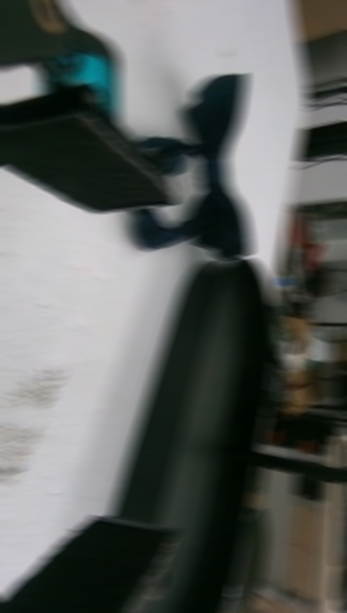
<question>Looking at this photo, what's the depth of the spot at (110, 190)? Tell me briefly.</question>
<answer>Maybe 8.9 cm.</answer>
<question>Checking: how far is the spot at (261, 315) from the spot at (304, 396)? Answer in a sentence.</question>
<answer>I'd say 248.5 cm.</answer>
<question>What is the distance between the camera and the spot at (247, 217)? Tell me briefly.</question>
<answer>Approximately 40.1 cm.</answer>
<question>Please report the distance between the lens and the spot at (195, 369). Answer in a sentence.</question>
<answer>It's roughly 23.4 cm from the lens.</answer>
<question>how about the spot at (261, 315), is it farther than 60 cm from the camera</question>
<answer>No</answer>
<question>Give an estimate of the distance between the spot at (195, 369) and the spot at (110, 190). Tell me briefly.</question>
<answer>16.2 cm</answer>
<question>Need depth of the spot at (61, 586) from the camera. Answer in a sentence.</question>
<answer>I'd estimate 7.4 cm.</answer>
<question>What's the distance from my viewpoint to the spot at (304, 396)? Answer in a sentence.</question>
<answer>It's about 263.0 cm away.</answer>
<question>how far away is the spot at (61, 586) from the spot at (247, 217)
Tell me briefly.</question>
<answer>Approximately 37.3 cm.</answer>
